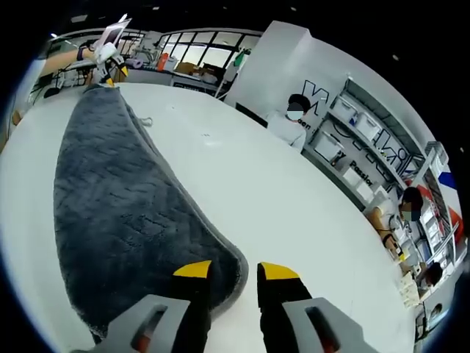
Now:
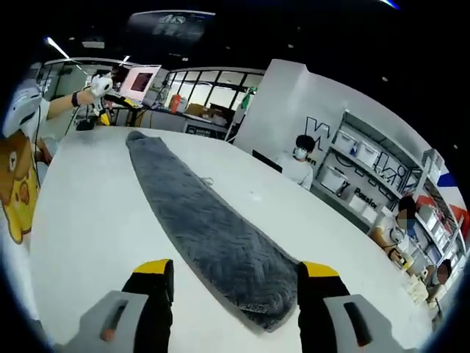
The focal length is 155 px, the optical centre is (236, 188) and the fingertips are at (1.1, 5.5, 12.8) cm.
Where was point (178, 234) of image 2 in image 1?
[57, 182]
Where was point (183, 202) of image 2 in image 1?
[90, 144]
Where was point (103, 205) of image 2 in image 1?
out of view
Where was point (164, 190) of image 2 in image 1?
[78, 132]
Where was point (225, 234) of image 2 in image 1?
[112, 183]
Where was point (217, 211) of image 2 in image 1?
[125, 152]
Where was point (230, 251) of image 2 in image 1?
[103, 208]
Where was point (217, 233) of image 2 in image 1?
[103, 180]
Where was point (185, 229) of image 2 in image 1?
[66, 175]
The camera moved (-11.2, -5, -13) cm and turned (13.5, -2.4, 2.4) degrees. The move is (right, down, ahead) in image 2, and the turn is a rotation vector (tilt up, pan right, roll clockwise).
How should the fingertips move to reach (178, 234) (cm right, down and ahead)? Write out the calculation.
Match in image 1: (57, 182)
Lens distortion: too large to triangulate
Depth by eye: about 22.1 cm
Right of the camera: about -9.1 cm
Down from the camera: about 7.2 cm
From the fingertips = (right, down, depth) - fingertips = (-9.1, 7.2, 22.1) - (1.1, 5.5, 12.8) = (-10.2, 1.7, 9.3) cm
Is that point where the fingertips would close? no
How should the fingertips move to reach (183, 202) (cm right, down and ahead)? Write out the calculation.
Match in image 1: (90, 144)
Lens distortion: too large to triangulate
Depth by eye: about 29.8 cm
Right of the camera: about -10.7 cm
Down from the camera: about 2.8 cm
From the fingertips = (right, down, depth) - fingertips = (-10.7, 2.8, 29.8) - (1.1, 5.5, 12.8) = (-11.8, -2.7, 17.0) cm
Is that point where the fingertips would close? no
